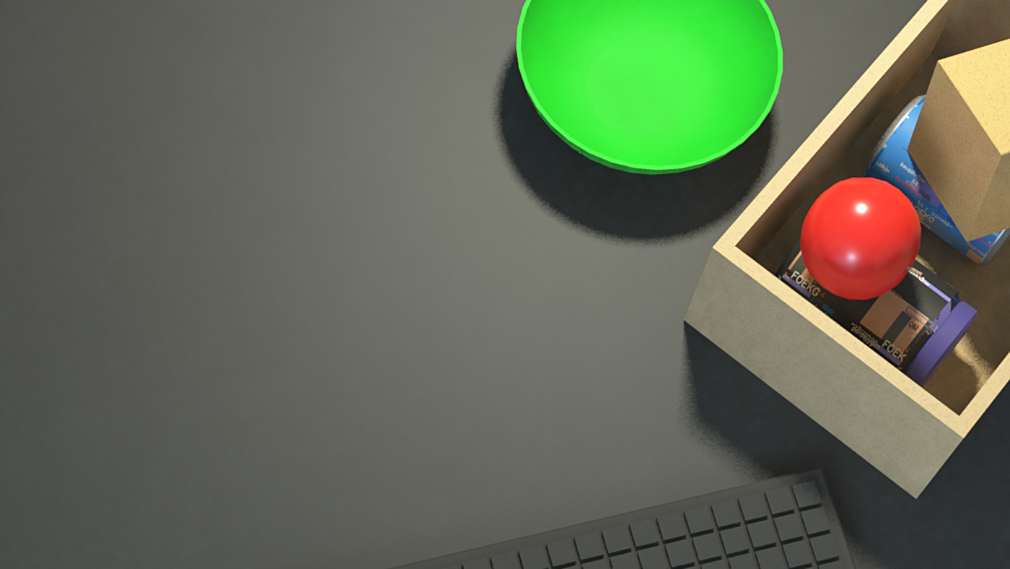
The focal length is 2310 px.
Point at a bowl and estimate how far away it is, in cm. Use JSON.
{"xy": [651, 76], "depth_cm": 167.8}
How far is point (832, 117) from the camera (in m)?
1.544
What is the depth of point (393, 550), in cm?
152.1
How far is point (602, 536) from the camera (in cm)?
152.3
